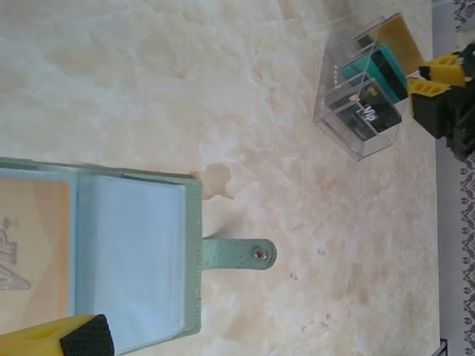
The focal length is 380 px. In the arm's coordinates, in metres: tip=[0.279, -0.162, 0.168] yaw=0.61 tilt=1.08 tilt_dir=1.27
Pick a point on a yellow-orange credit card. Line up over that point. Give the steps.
Yellow-orange credit card: at (29, 252)
Spot straight below the gripper: (35, 289)
Gap right in the image: about -0.004 m
Gap up in the image: about 0.017 m
Image right, in the arm's axes = (cos(yaw), sin(yaw)) = (cos(0.61), sin(0.61)) = (0.820, 0.573)
Image up, in the arm's axes = (-sin(yaw), cos(yaw)) = (-0.573, 0.820)
Move = gap right * image right + gap up * image up = -0.004 * (0.820, 0.573) + 0.017 * (-0.573, 0.820) = (-0.013, 0.012) m
Goal = tip + move = (0.279, -0.162) + (-0.013, 0.012) = (0.266, -0.150) m
Length of the move = sqrt((-0.013)^2 + 0.012^2) = 0.018 m
Lined up to begin with (within 0.02 m)? 0.018 < 0.02, so yes
